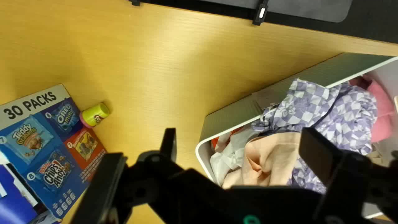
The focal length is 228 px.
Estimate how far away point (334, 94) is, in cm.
38.3
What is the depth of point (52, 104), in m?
0.53
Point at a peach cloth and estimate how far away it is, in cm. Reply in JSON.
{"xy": [276, 155], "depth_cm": 37.1}
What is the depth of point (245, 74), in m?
0.54
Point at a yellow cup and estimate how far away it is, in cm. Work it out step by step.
Pixel: (95, 114)
Edge pixels: (81, 121), (108, 109)
Size in the image = √((108 − 81)² + (121 − 109)²) = 30 px
Actual size ≈ 7.3 cm
Distance from the camera = focal length × actual size / size in the image = 228 × 7.3 / 30 = 55.5 cm
